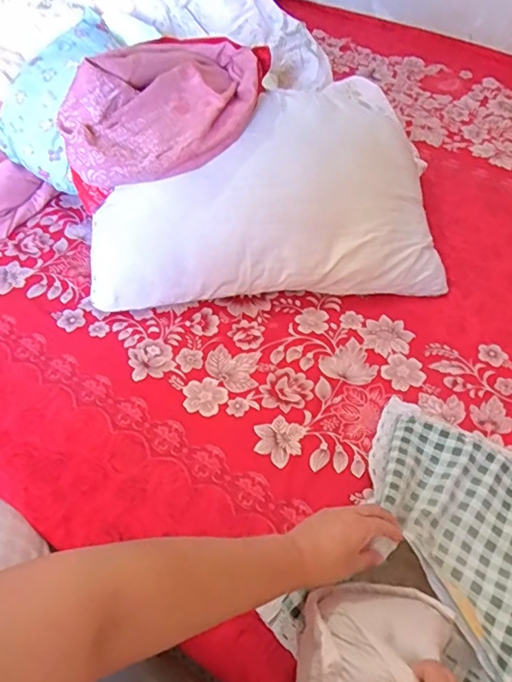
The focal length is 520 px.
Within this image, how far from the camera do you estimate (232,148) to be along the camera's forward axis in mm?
847

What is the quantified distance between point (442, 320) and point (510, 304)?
0.431ft

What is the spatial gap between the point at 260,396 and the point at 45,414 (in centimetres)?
32.2

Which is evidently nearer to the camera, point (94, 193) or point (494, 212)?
point (94, 193)

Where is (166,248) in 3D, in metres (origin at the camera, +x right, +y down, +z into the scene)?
(-0.147, -0.152, 0.851)

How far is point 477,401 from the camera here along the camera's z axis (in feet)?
2.685

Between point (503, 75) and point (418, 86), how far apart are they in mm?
268

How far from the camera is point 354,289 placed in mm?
919

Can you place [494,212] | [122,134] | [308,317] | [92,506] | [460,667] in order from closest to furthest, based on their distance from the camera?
[460,667] < [92,506] < [122,134] < [308,317] < [494,212]

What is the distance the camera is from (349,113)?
3.183ft

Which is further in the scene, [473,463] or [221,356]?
[221,356]

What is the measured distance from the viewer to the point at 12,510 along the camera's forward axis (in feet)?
2.186

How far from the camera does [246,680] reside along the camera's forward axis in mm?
574

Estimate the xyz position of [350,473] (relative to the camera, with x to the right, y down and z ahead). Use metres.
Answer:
(0.135, 0.189, 0.742)

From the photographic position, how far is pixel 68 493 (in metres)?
0.689

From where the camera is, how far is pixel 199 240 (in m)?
0.857

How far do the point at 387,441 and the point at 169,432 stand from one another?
320 millimetres

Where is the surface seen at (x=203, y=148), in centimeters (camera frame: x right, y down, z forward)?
(-8.2, -30.2, 81.2)

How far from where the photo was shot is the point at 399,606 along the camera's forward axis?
21.42 inches

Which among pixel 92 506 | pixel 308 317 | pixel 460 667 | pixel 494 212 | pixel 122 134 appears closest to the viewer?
pixel 460 667

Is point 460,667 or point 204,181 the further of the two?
point 204,181

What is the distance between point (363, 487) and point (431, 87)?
122.1 centimetres

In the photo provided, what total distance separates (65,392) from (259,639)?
1.457 ft
